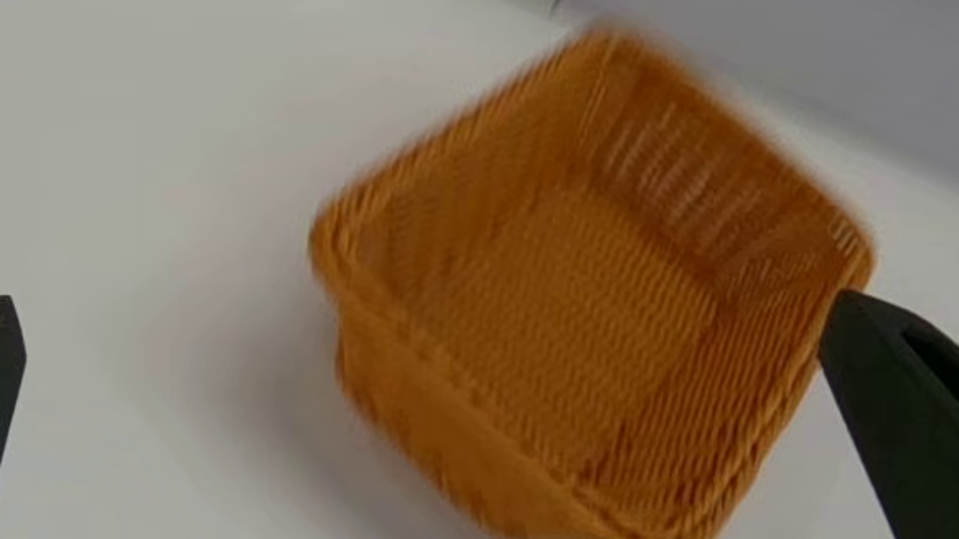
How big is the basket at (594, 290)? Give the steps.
Physical size ≈ 19.6 cm
Edges: (411, 145), (764, 459)
Size in pixels = √((764 − 411)² + (459 − 145)²) = 472 px
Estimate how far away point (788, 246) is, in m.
0.551
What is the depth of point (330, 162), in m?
0.536
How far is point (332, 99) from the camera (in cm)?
55.8
